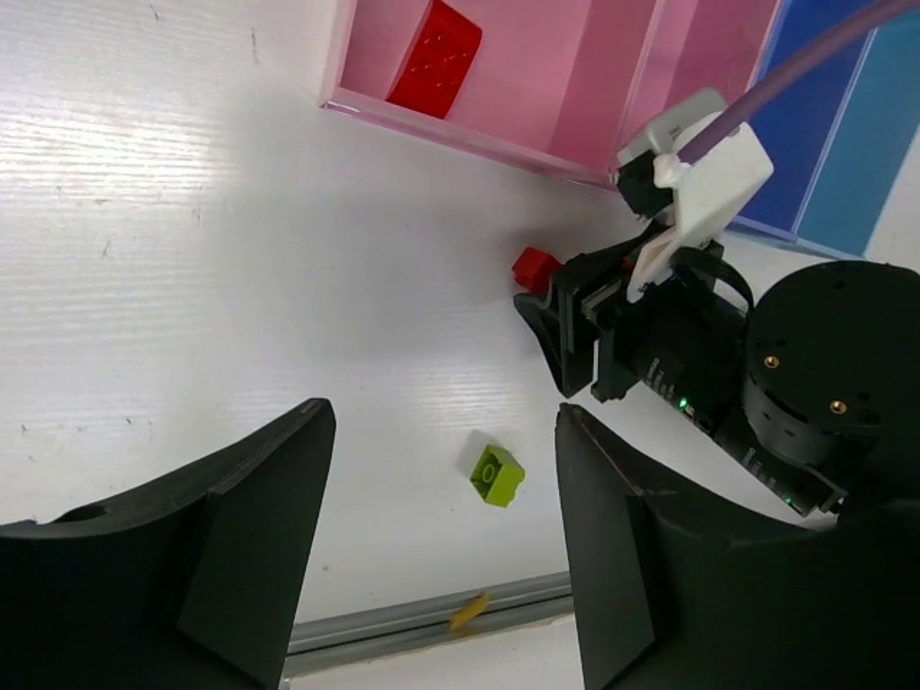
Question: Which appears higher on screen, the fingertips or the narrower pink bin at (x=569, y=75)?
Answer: The narrower pink bin at (x=569, y=75).

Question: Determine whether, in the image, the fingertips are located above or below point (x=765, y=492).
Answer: Above.

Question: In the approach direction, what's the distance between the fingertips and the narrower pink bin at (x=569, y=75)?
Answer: Roughly 10.8 inches.

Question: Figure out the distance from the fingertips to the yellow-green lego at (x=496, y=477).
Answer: Roughly 10.3 inches.

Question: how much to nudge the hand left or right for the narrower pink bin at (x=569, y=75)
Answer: Right 2.8 inches.

